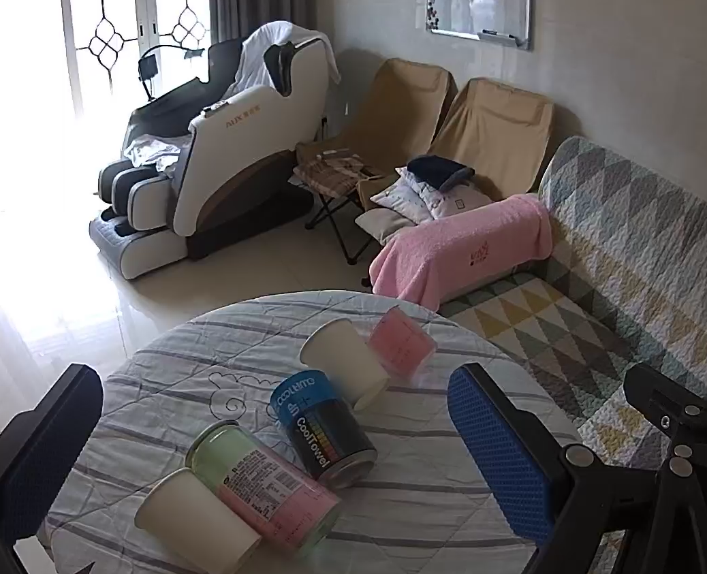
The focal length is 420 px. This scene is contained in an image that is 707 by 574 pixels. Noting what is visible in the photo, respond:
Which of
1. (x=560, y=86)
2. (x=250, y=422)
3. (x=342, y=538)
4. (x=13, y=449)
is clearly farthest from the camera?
(x=560, y=86)

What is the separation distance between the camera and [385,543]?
13.17 inches

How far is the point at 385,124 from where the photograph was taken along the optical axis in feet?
6.710

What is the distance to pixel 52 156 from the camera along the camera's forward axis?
2253mm

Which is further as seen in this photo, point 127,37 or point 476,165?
point 127,37

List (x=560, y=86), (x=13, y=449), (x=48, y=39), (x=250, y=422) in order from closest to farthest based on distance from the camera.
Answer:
1. (x=13, y=449)
2. (x=250, y=422)
3. (x=560, y=86)
4. (x=48, y=39)

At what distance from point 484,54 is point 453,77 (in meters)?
0.233

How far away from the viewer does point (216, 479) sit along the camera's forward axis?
318 mm

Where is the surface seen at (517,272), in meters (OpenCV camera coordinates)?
(0.558, -0.037, 1.341)

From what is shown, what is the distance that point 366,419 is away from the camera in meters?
0.452

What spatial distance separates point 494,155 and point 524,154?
0.158 m

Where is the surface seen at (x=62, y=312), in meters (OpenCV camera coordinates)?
(-1.253, 0.143, 1.512)

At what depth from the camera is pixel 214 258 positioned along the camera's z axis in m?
1.958

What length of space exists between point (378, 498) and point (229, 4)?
2680 mm

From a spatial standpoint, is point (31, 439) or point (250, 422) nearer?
point (31, 439)

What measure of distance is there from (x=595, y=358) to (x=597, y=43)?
3.373ft

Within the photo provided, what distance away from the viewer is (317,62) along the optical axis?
192.5 cm

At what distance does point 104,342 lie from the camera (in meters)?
1.427

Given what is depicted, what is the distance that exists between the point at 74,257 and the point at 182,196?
0.801 meters

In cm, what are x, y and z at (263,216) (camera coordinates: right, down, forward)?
(-46.4, -36.2, 211.4)

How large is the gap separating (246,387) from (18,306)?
68.16 inches

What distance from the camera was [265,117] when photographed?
1781mm

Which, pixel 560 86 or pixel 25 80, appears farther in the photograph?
pixel 25 80
